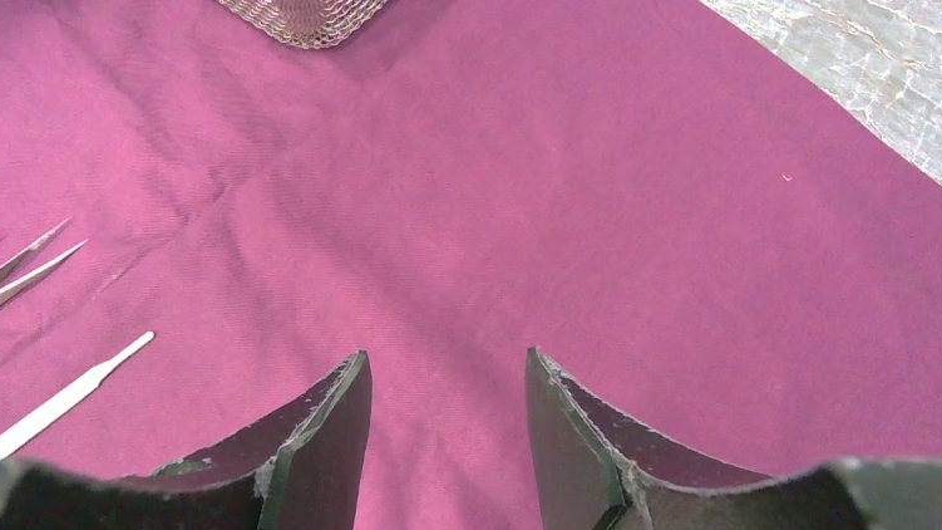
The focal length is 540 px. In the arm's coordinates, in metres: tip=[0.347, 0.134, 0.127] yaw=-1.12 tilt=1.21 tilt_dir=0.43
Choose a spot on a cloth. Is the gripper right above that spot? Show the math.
Cloth: at (556, 176)
Going straight down, the gripper lands at: (439, 415)
Error right in the image ≈ 0.064 m
Error up in the image ≈ 0.130 m
Image right, in the arm's axes = (cos(yaw), sin(yaw)) = (cos(-1.12), sin(-1.12)) = (0.436, -0.900)
Image up, in the arm's axes = (-sin(yaw), cos(yaw)) = (0.900, 0.436)
Move = error right × image right + error up × image up = 0.064 × (0.436, -0.900) + 0.130 × (0.900, 0.436) = (0.145, -0.001) m
Goal = tip + move = (0.347, 0.134) + (0.145, -0.001) = (0.492, 0.133) m
Distance to move = √(0.145² + (-0.001)²) = 0.145 m
Lined up (within 0.02 m)? 0.145 ≥ 0.02, so no
